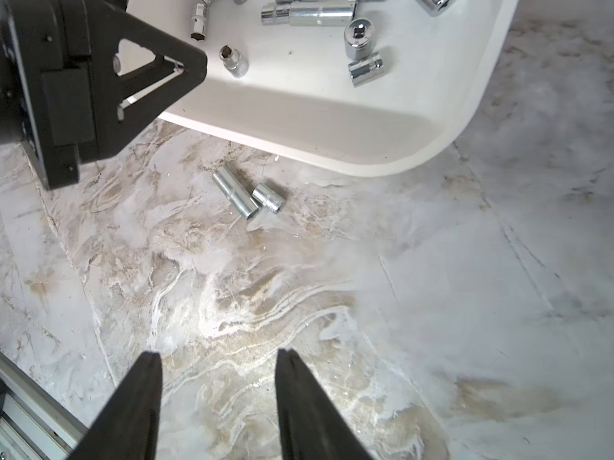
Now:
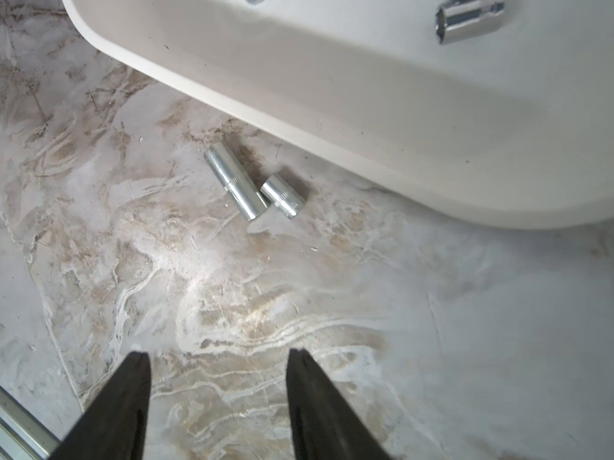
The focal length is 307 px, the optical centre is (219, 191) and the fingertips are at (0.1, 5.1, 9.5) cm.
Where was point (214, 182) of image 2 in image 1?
[221, 197]
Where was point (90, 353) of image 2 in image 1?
[131, 352]
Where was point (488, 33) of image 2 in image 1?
[380, 77]
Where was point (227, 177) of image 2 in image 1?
[228, 189]
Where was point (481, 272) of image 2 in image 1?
[412, 233]
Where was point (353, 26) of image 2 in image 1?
[302, 83]
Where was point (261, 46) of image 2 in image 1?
[245, 102]
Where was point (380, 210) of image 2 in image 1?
[336, 200]
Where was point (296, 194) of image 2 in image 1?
[277, 195]
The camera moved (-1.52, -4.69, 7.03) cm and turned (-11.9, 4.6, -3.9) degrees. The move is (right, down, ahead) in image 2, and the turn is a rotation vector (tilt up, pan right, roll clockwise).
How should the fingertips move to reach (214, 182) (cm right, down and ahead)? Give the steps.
Match in image 1: (221, 197)
Lens distortion: small
Without the rotation = (221, 197) rotated by (11.9, -4.6, 3.9) degrees = (198, 132)
Disparity in y = 132 - 182 = -50 px
Pixels from centre = 132 - 191 = -59 px
Depth = (focal length × move down - pixels from centre × move ahead) / disparity = (307 × (-4.69) - (-59) × 7.03) / (-50) = (-1439.83 - (-414.77)) / (-50) = -1025.06 / (-50) = 20.5 cm
Right of the camera = (x - centre x) × depth / focal length = (214 - 219) × 20.5 / 307 = -0.3 cm
Down from the camera = (y - centre y) × depth / focal length = (182 - 191) × 20.5 / 307 = -0.6 cm
From the fingertips = (right, down, depth) - fingertips = (-0.3, -0.6, 20.5) - (0.1, 5.1, 9.5) = (-0.4, -5.7, 11.0) cm
Between the fingers? no
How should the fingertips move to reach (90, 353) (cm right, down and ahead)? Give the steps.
Match in image 1: (131, 352)
Lens distortion: small
Without the rotation = (131, 352) rotated by (11.9, -4.6, 3.9) degrees = (104, 274)
Disparity in y = 274 - 353 = -79 px
Pixels from centre = 274 - 191 = 83 px
Depth = (focal length × move down - pixels from centre × move ahead) / disparity = (307 × (-4.69) - 83 × 7.03) / (-79) = (-1439.83 - 583.49) / (-79) = -2023.32 / (-79) = 25.6 cm
Right of the camera ≈ -10.8 cm
Down from the camera ≈ 12.6 cm
From the fingertips = (right, down, depth) - fingertips = (-10.8, 12.6, 25.6) - (0.1, 5.1, 9.5) = (-10.9, 7.5, 16.1) cm
Between the fingers? no
